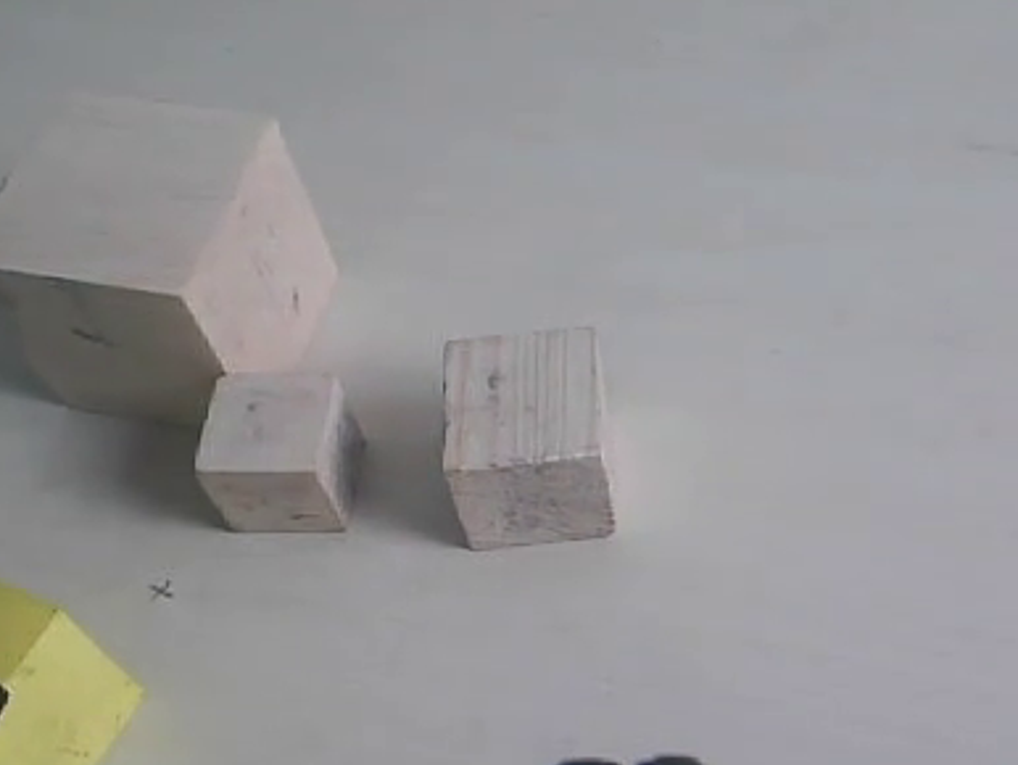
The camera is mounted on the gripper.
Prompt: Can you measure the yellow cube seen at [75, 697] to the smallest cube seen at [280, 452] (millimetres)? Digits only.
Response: 94

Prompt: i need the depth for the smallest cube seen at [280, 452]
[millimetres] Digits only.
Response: 411

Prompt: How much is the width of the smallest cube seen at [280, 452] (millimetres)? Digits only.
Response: 54

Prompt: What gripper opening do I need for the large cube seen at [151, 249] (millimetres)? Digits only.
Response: 110

